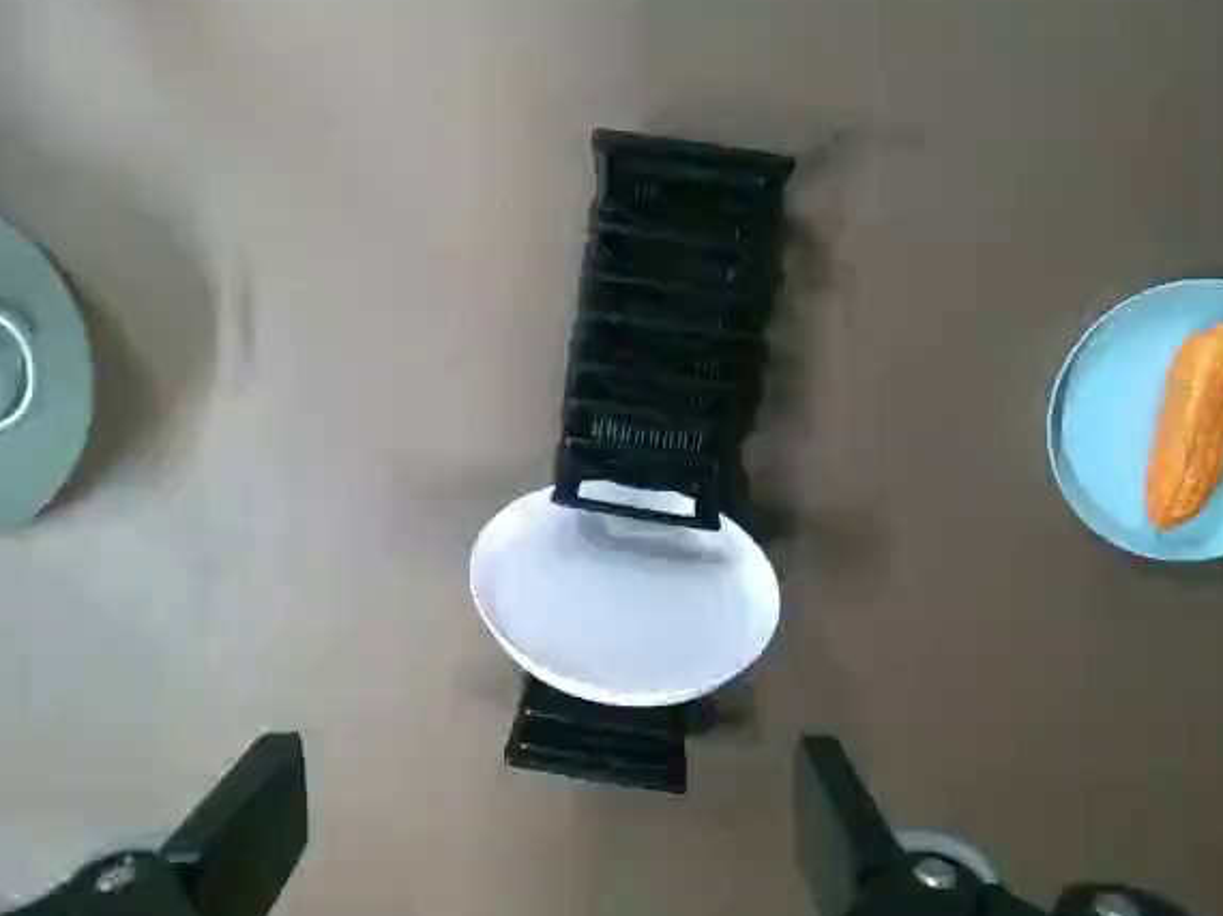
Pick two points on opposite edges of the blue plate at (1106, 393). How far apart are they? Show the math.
Actual size ≈ 18.4 cm
Edges: (1166, 284), (1166, 558)
Apparent size = 558 - 284 = 274 px
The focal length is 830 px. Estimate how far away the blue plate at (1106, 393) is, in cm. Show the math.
Distance from the camera = focal length * actual size / apparent size = 830 * 18.4 / 274 = 55.7 cm
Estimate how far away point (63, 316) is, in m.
0.557
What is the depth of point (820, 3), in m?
0.539
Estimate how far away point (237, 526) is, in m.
0.607
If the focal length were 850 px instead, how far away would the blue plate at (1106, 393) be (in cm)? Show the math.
Distance from the camera = focal length * actual size / apparent size = 850 * 18.4 / 274 = 57.1 cm
